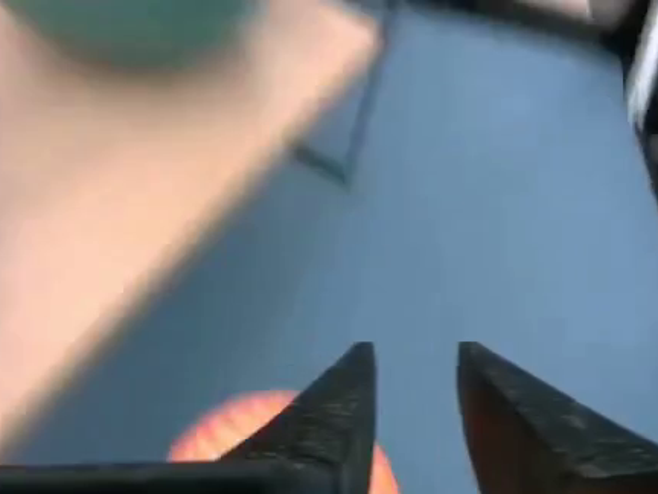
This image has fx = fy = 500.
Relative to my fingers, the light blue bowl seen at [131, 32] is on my left.
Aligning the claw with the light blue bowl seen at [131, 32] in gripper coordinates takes 112 mm left and 82 mm up.
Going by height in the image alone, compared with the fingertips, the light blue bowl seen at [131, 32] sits higher.
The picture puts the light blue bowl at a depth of 206 mm.
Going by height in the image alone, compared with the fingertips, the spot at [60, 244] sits higher.
